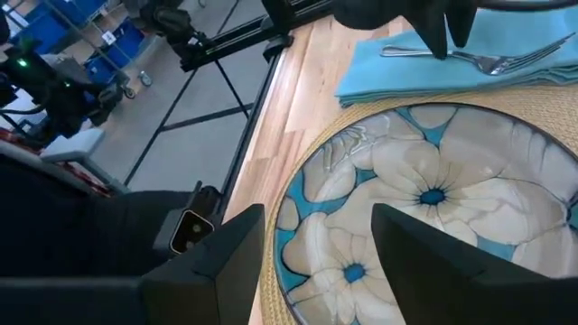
* **camera depth of pixel column 215, row 31:** 316.8cm.
* **depth to the flowered dish at column 433, row 217:** 21.3cm.
* **pixel column 483, row 144 distance from lens:** 22.1cm.
* **3D dist pixel column 483, row 144 to the flowered dish at column 433, row 217:** 6.8cm.
* **point-to-point distance pixel column 406, row 181–pixel column 215, row 31:** 339.5cm.
